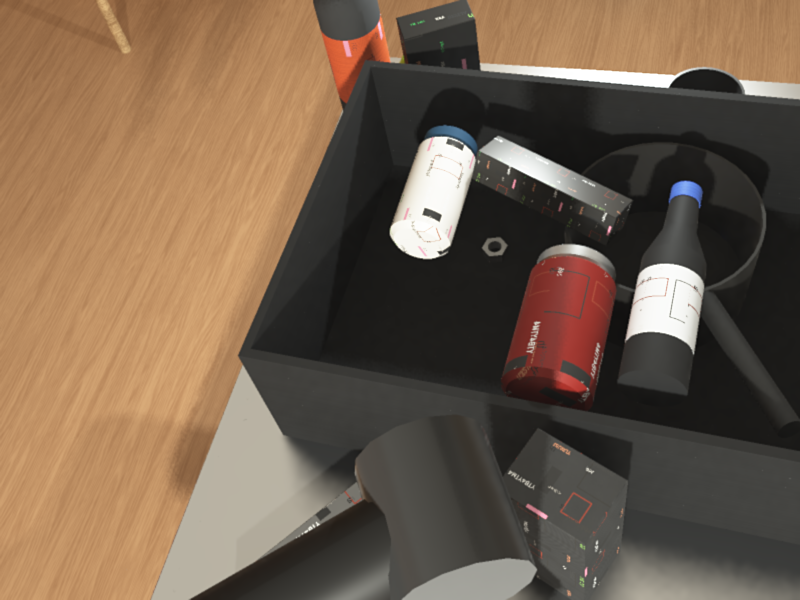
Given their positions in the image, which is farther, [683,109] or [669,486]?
[683,109]

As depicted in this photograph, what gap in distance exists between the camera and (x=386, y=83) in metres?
1.106

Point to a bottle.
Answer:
(666, 307)

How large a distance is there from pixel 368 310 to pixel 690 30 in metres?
1.508

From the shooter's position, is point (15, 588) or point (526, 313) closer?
point (526, 313)

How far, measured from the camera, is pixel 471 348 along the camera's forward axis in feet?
3.469

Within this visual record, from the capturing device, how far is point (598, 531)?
768mm

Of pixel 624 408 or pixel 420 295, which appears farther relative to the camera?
pixel 420 295

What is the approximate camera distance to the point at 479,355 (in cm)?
105.1

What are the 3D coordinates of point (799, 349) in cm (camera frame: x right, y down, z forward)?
(41.6, 5.2, 99.7)

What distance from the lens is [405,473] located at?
0.394 meters

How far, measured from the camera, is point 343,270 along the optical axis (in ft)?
3.638

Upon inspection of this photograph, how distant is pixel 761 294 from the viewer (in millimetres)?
1040

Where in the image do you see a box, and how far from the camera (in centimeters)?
(552, 190), 96.1 centimeters

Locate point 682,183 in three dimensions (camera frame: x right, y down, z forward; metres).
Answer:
(0.278, -0.115, 0.943)

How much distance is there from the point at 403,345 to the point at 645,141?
13.87 inches

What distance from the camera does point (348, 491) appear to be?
947mm

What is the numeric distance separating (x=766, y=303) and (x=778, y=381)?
96mm

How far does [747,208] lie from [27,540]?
1421mm
